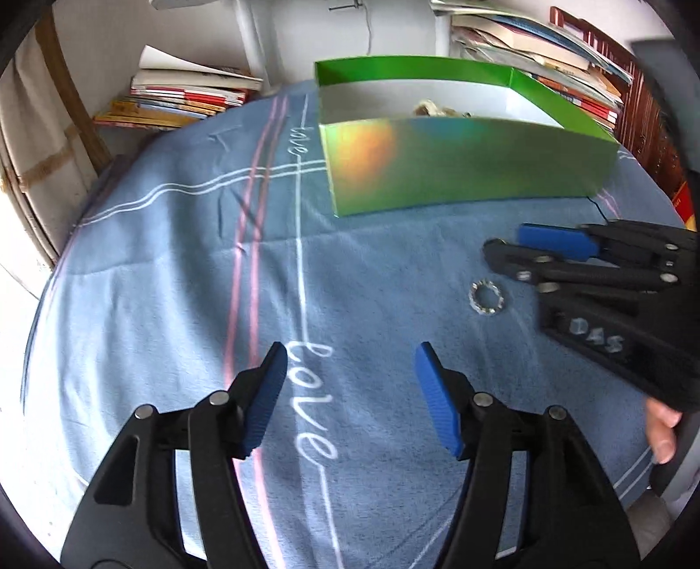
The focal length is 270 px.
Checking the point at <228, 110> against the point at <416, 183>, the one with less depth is the point at <416, 183>.
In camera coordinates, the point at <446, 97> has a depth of 0.27 m.
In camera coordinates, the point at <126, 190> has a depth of 0.27 m.
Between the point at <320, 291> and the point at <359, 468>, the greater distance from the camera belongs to the point at <320, 291>.
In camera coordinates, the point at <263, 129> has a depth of 0.28 m.
